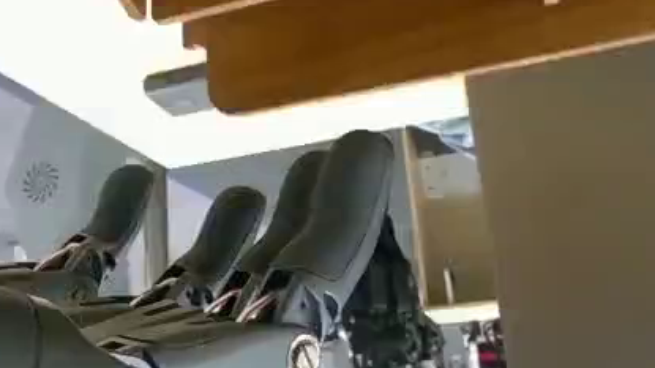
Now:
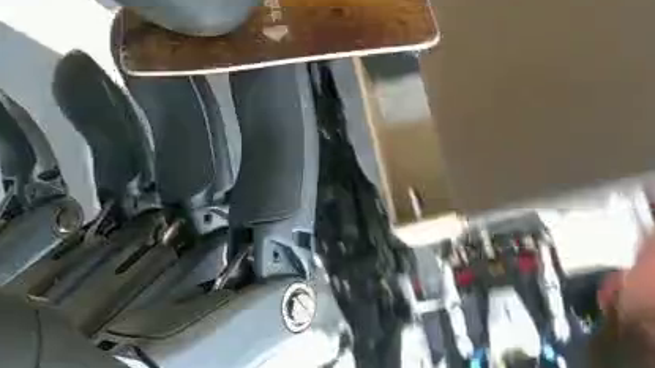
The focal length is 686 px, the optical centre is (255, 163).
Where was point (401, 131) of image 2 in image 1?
[443, 206]
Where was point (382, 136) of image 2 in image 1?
[421, 207]
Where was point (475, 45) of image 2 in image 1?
[551, 239]
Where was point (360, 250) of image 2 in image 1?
[387, 328]
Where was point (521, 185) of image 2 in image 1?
out of view
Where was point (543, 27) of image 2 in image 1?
[627, 232]
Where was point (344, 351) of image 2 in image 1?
out of view
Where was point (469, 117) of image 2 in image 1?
[538, 321]
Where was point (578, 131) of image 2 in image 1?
out of view
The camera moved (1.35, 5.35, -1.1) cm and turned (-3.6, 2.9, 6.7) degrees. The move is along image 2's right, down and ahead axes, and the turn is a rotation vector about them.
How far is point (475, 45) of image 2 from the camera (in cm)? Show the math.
Match in image 1: (551, 239)
Lens distortion: small
With the camera's turn undone = (551, 239) rotated by (3.6, -2.9, -6.7) degrees = (514, 162)
Parallax in y = 162 - 45 = 117 px
Pixels from centre = 162 - 163 = -1 px
Depth = (focal length * move down - pixels from centre * move ahead) / parallax = (686 * 5.35 - (-1) * (-1.1)) / 117 = (3670.1 - 1.1) / 117 = 3669 / 117 = 31.4 cm
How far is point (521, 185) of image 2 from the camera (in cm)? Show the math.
Match in image 1: out of view, so can't triangulate
Depth by eye: about 27.5 cm
